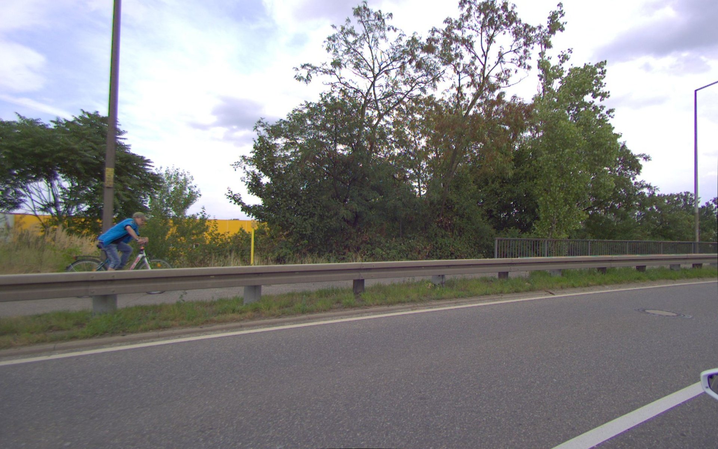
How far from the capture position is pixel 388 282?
796 centimetres

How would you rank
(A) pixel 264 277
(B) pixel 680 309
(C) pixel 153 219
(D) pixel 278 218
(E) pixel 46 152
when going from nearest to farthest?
(A) pixel 264 277
(B) pixel 680 309
(D) pixel 278 218
(E) pixel 46 152
(C) pixel 153 219

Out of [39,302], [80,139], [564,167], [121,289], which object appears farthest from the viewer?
[564,167]

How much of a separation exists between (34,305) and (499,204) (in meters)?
19.4

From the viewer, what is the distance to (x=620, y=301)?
7666 mm

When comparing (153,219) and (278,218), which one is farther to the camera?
(153,219)

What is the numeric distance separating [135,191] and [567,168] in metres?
15.9

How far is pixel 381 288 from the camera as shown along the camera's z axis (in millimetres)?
7378

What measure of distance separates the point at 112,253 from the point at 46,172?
27.2 ft

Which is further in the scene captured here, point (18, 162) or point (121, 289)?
point (18, 162)

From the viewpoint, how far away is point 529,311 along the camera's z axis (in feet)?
21.7

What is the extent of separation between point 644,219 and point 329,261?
18.1 meters

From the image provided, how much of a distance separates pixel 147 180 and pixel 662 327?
1552 centimetres

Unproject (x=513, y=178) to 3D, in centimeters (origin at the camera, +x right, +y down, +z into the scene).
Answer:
(818, -255, 1989)

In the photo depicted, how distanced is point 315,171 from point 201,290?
6.53 m

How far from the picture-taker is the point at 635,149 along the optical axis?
819 inches

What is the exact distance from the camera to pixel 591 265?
10.2m

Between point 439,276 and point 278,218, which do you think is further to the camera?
point 278,218

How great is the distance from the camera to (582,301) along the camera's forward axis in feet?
25.1

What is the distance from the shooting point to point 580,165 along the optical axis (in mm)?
14394

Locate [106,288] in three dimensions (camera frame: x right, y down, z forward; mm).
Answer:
(-3325, 761, 4786)

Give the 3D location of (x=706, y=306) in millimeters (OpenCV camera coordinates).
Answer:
(6908, 1528, 7375)

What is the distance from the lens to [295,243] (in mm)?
10688
